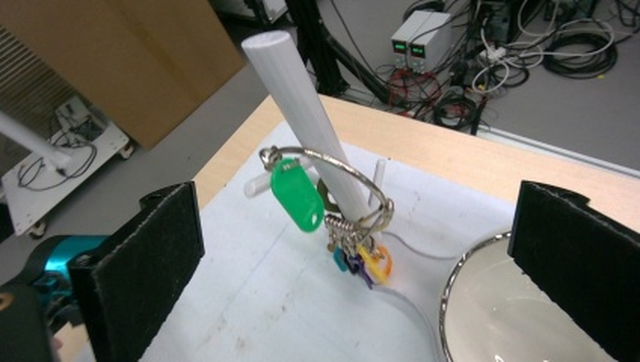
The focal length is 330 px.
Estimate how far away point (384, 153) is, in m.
0.43
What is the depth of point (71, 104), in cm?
186.9
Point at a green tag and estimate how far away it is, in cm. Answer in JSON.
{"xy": [299, 198], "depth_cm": 16.8}
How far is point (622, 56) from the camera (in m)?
1.16
